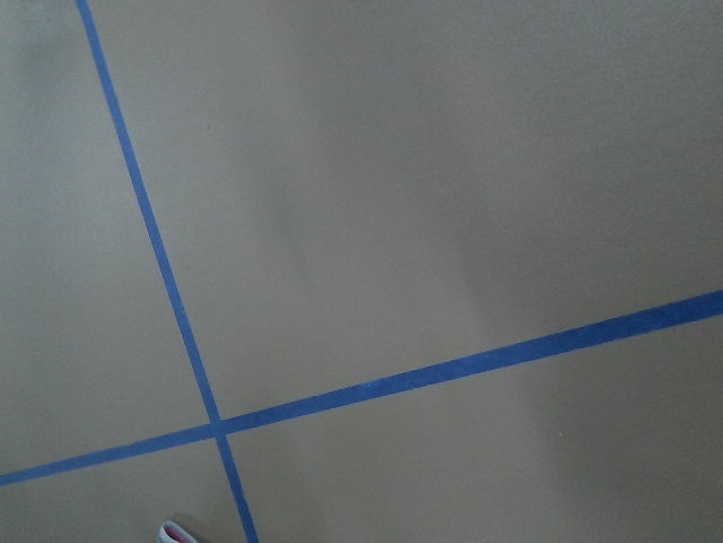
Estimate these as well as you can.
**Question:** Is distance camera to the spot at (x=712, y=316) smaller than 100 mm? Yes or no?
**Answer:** no

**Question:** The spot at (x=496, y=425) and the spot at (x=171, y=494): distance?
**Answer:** About 253 mm, straight-line.

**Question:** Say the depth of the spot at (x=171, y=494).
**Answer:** Somewhere near 383 mm.

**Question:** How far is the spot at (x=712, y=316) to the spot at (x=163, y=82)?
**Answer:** Just about 346 mm.

